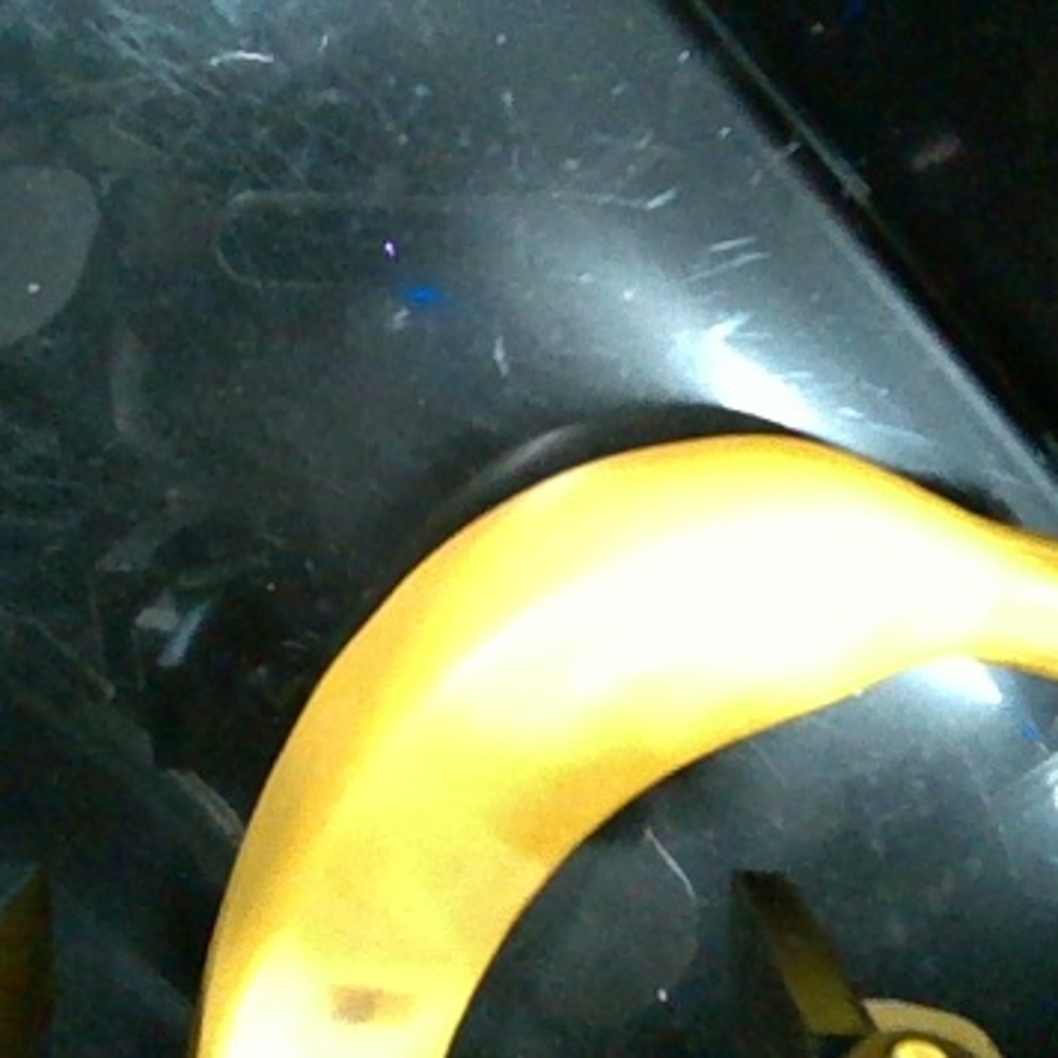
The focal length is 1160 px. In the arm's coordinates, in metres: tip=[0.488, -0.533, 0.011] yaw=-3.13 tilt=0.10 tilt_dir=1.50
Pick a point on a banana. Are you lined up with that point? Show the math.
Banana: pixel (673, 598)
Spot straight below the gripper: (388, 950)
Gap right in the picture ≈ 0.035 m
Gap up in the picture ≈ 0.059 m
Picture right, in the arm's axes = (cos(yaw), sin(yaw)) = (cos(-3.13), sin(-3.13)) = (-1.000, -0.012)
Picture up, in the arm's axes = (-sin(yaw), cos(yaw)) = (0.012, -1.000)
Move = gap right × picture right + gap up × picture up = 0.035 × (-1.000, -0.012) + 0.059 × (0.012, -1.000) = (-0.034, -0.059) m
New position = tip + move = (0.488, -0.533) + (-0.034, -0.059) = (0.454, -0.592) m
Length of the move = √((-0.034)² + (-0.059)²) = 0.068 m
Lined up (within 0.02 m)? 0.068 ≥ 0.02, so no
